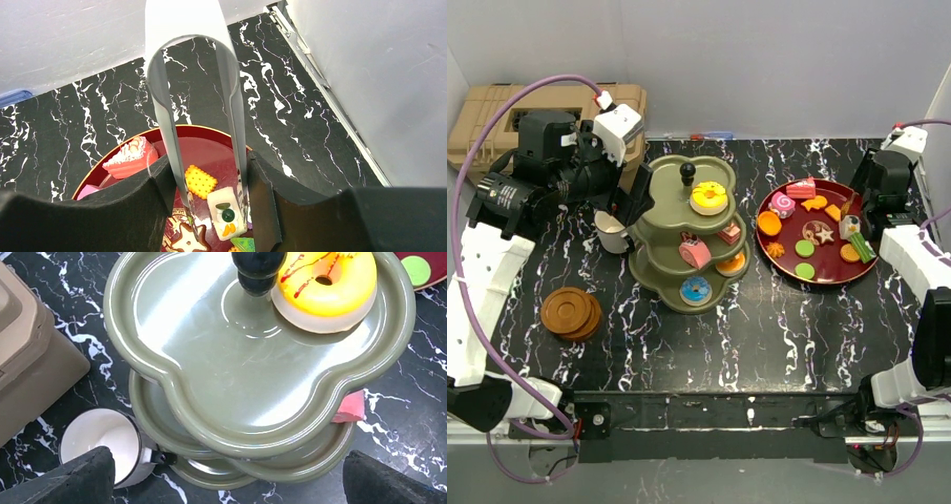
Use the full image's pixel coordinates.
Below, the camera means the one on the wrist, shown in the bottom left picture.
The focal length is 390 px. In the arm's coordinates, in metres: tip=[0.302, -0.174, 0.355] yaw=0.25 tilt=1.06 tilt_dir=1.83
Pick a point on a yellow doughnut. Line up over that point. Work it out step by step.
Yellow doughnut: pixel (325, 275)
Where the gripper would land: (233, 467)
Offset right in the picture ≈ 0.059 m
Offset up in the picture ≈ 0.117 m
Picture right, in the arm's axes = (cos(yaw), sin(yaw)) = (cos(0.25), sin(0.25)) = (0.969, 0.247)
Picture up, in the arm's axes = (-sin(yaw), cos(yaw)) = (-0.247, 0.969)
Move = offset right × picture right + offset up × picture up = 0.059 × (0.969, 0.247) + 0.117 × (-0.247, 0.969) = (0.028, 0.128) m
Goal = tip + move = (0.302, -0.174) + (0.028, 0.128) = (0.330, -0.046) m
Distance to move = √(0.028² + 0.128²) = 0.131 m
Lined up already (within 0.02 m)? 0.131 ≥ 0.02, so no
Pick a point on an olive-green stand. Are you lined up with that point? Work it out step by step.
Olive-green stand: pixel (201, 342)
Where the gripper would land: (233, 467)
Offset right in the picture ≈ -0.021 m
Offset up in the picture ≈ 0.081 m
Picture right, in the arm's axes = (cos(yaw), sin(yaw)) = (cos(0.25), sin(0.25)) = (0.969, 0.247)
Picture up, in the arm's axes = (-sin(yaw), cos(yaw)) = (-0.247, 0.969)
Move = offset right × picture right + offset up × picture up = -0.021 × (0.969, 0.247) + 0.081 × (-0.247, 0.969) = (-0.040, 0.073) m
Goal = tip + move = (0.302, -0.174) + (-0.040, 0.073) = (0.262, -0.101) m
Distance to move = √((-0.040)² + 0.073²) = 0.083 m
Lined up (within 0.02 m)? 0.083 ≥ 0.02, so no
